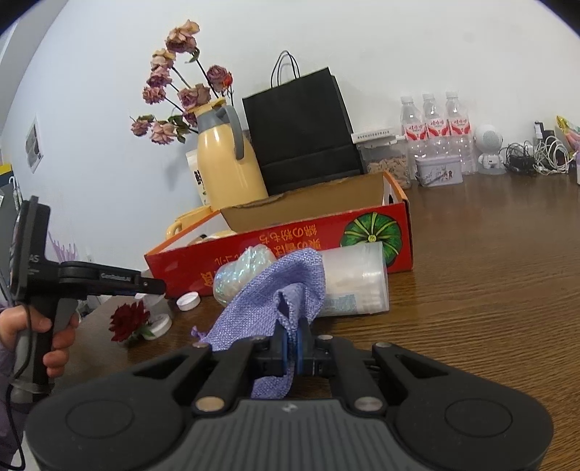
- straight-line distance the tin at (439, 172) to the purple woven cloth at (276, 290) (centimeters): 54
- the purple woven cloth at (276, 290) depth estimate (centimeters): 16
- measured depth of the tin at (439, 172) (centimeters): 52
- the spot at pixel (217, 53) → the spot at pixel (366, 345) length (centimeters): 91
